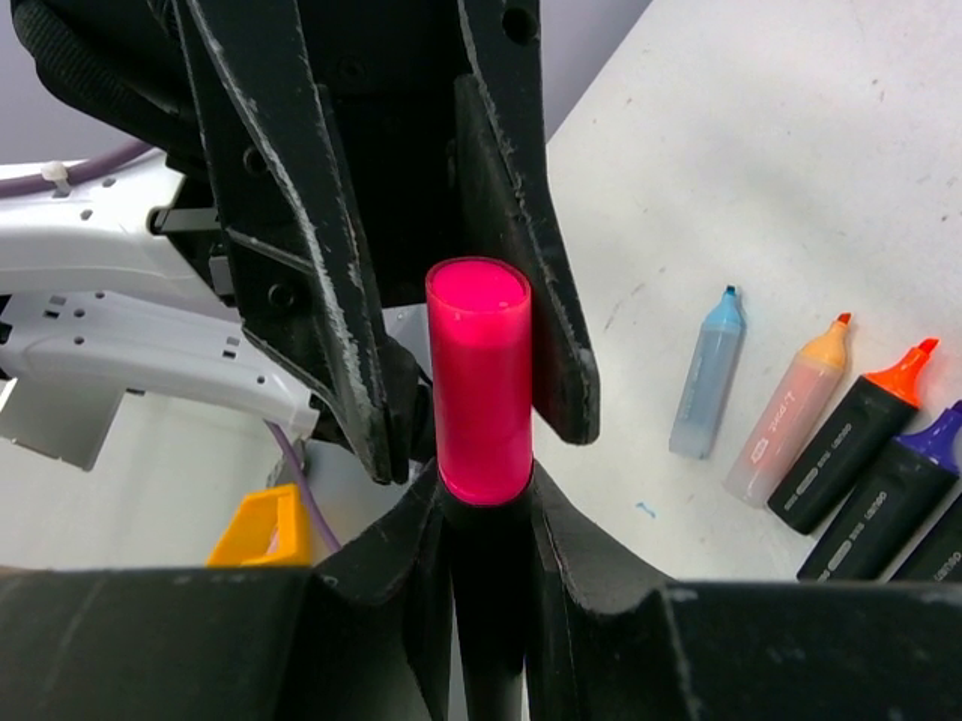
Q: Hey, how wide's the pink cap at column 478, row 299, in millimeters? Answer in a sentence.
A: The span of the pink cap at column 478, row 299 from edge to edge is 14 millimeters.
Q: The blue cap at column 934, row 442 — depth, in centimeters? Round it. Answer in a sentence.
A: Seen from the camera, the blue cap at column 934, row 442 lies at a depth of 23 centimeters.
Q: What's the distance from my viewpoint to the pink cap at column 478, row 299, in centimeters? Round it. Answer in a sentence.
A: Relative to the camera, the pink cap at column 478, row 299 sits at a depth of 8 centimeters.
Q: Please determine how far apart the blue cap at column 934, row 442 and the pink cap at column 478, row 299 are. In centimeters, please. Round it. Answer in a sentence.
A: The actual distance between the blue cap at column 934, row 442 and the pink cap at column 478, row 299 is close to 23 centimeters.
